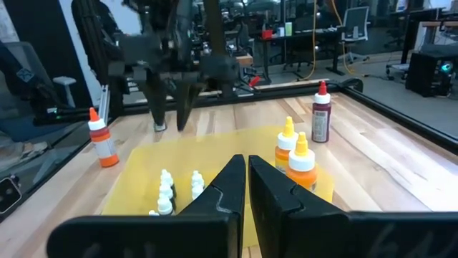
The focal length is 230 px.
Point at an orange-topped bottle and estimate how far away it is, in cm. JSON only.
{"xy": [301, 170], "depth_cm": 24.5}
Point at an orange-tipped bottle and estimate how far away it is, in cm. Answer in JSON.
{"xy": [99, 132], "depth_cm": 44.0}
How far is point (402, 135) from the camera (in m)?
0.46
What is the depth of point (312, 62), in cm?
433.3
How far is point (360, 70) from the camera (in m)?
4.29
